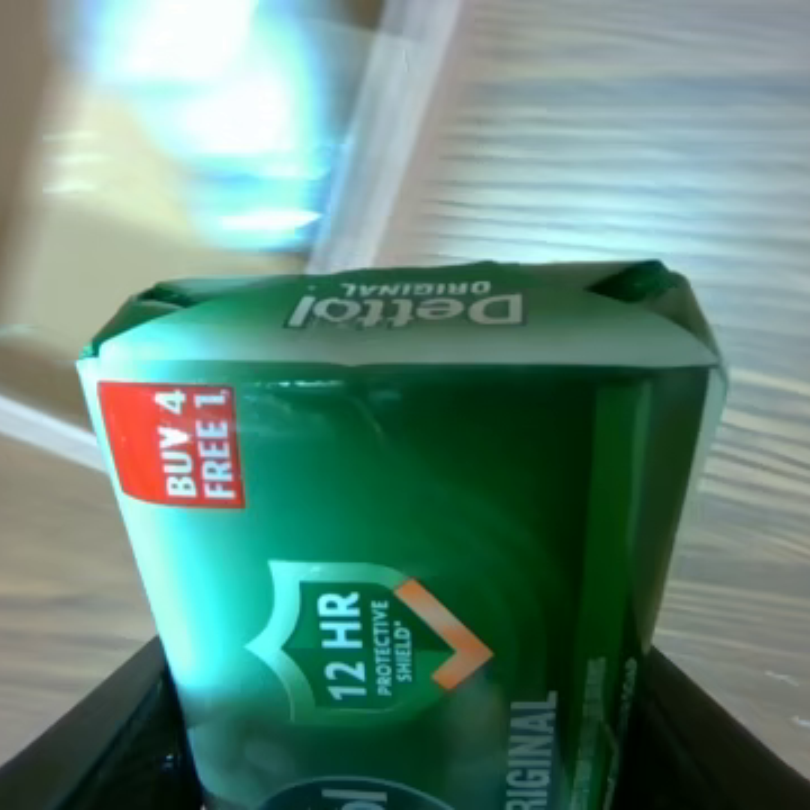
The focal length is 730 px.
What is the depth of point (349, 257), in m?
0.32
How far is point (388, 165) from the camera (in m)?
0.31
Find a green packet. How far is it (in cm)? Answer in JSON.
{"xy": [406, 439], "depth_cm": 5.8}
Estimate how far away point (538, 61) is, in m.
0.30
